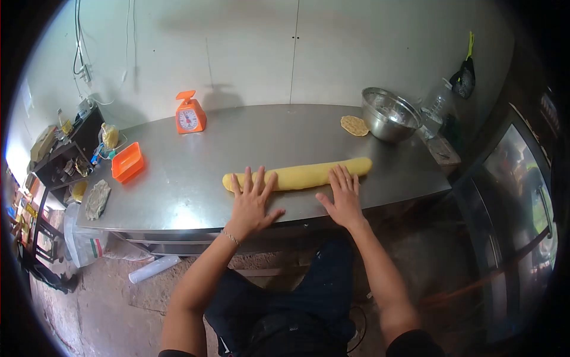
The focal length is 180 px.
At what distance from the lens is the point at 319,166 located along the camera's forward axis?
0.550 metres

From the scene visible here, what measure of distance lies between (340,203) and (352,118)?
52.1cm

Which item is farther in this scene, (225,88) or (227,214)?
(225,88)

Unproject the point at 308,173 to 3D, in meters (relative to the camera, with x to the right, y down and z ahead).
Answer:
(0.067, -0.018, 0.538)

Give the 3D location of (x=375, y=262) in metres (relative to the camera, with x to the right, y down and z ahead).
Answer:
(0.232, 0.215, 0.395)

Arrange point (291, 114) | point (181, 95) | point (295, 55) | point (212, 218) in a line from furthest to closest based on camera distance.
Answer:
point (291, 114), point (295, 55), point (181, 95), point (212, 218)

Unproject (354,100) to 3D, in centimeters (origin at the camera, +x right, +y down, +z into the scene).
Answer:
(34.0, -38.8, 79.2)

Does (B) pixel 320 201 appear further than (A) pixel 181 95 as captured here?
No

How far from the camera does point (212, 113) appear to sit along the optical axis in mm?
725

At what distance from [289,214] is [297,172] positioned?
12.2 cm

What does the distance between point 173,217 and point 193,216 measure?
7.0cm

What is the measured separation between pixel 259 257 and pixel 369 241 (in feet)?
2.869

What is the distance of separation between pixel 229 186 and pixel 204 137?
309 mm

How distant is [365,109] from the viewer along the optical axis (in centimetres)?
69.1

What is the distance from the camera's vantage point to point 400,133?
2.169 ft

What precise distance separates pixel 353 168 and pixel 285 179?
223mm

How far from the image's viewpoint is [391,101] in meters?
0.769

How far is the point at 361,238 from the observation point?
43.9 centimetres

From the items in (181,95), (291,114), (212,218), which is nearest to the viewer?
(212,218)

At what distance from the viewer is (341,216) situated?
0.479 metres

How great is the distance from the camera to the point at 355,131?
0.761m

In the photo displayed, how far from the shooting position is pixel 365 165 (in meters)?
0.570

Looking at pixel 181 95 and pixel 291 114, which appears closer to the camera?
pixel 181 95
